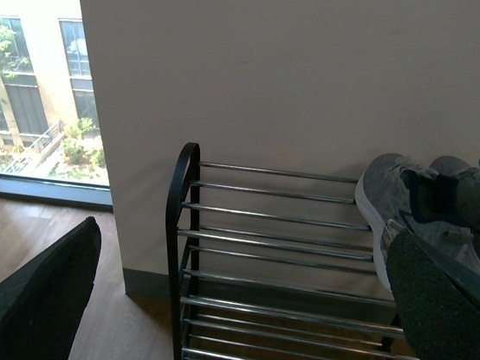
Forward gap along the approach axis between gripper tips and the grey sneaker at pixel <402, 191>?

27.2 cm

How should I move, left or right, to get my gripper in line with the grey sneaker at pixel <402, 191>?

right

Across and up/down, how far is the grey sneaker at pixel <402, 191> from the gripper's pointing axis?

right 23.5 cm; down 18.3 cm

